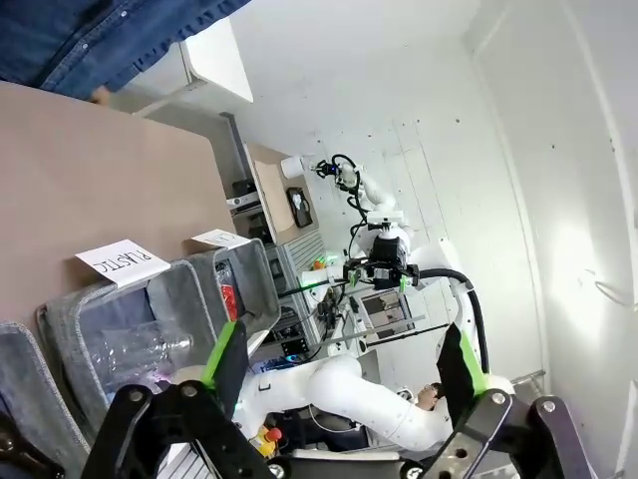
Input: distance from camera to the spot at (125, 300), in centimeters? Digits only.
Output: 53
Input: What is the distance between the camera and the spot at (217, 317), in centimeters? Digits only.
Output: 68
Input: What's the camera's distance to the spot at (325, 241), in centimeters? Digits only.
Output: 347
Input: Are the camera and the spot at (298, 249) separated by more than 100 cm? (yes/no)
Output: Yes.
